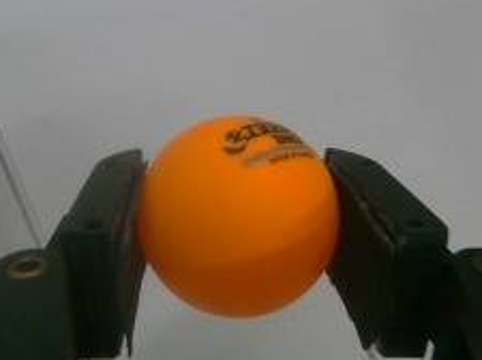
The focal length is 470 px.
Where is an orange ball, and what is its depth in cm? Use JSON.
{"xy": [241, 206], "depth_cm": 7.0}
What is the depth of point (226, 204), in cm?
7.0
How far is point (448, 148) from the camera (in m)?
0.316
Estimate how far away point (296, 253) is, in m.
0.075
